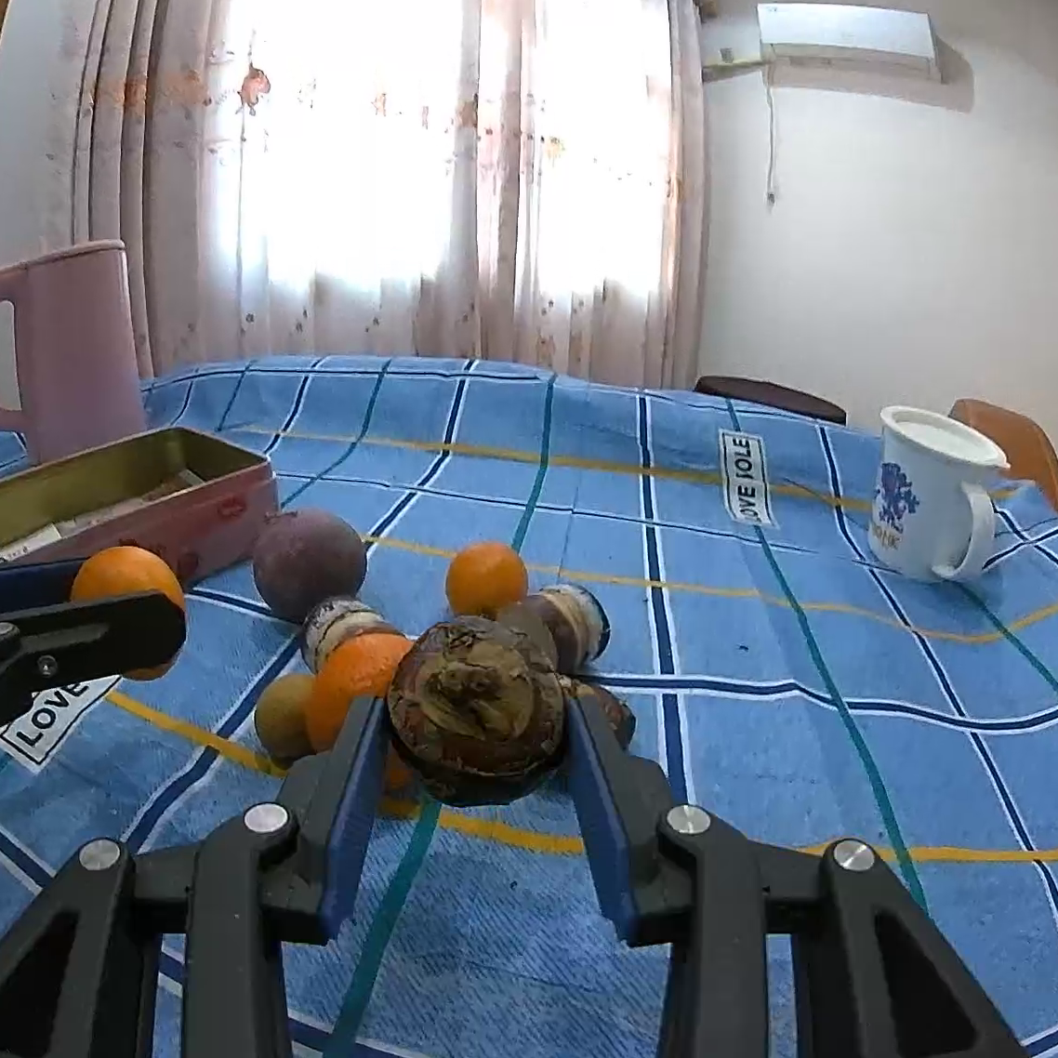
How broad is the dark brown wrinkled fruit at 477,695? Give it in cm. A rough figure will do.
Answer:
approximately 3 cm
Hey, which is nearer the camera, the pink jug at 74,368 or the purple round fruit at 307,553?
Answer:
the purple round fruit
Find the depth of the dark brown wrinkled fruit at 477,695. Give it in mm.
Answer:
approximately 108 mm
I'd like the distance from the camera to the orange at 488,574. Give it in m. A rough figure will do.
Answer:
approximately 0.24 m
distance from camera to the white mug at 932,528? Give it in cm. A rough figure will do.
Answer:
approximately 27 cm
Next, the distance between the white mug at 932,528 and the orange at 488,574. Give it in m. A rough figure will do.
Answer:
approximately 0.29 m
